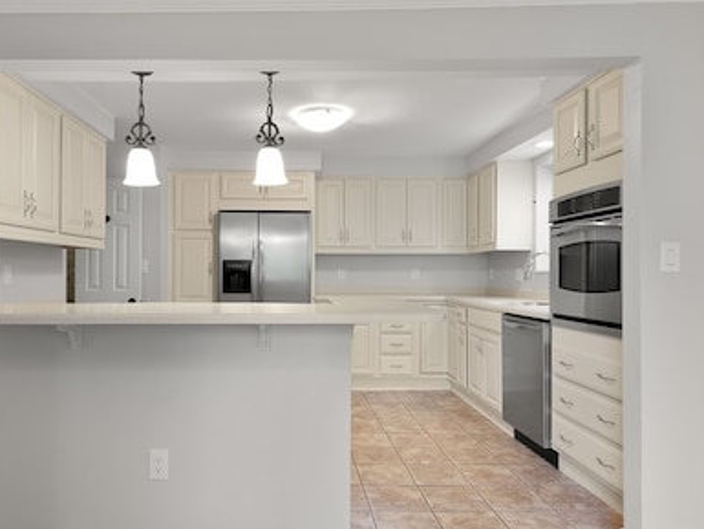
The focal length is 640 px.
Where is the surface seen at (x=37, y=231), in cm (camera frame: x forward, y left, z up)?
(305, 158, 17)

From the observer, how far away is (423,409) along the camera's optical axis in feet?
17.8

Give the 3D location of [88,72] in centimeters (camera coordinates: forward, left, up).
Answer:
(258, 112, 81)

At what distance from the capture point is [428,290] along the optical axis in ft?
22.3

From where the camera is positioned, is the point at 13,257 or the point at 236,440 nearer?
the point at 236,440

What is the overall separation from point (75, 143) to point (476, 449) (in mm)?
3175

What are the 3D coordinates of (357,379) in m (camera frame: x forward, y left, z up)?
(6.08, -0.04, -1.09)

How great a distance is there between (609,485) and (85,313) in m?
2.60

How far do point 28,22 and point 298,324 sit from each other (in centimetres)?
161

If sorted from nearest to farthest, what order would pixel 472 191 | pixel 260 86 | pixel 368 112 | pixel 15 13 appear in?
pixel 15 13 < pixel 260 86 < pixel 368 112 < pixel 472 191

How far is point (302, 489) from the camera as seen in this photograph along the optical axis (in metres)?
2.53

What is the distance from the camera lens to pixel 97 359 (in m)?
2.45

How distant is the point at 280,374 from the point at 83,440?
0.83 meters

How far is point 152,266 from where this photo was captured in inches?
222

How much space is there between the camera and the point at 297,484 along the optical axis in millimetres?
2526

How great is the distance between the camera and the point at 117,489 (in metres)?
2.45

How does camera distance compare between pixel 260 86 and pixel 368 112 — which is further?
pixel 368 112

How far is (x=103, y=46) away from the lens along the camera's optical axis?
7.98ft

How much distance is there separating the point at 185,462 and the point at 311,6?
6.14 ft

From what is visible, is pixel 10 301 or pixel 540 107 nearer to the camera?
pixel 10 301

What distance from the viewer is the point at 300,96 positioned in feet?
13.5

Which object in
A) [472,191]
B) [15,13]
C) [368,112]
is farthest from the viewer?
[472,191]

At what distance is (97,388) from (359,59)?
167 centimetres
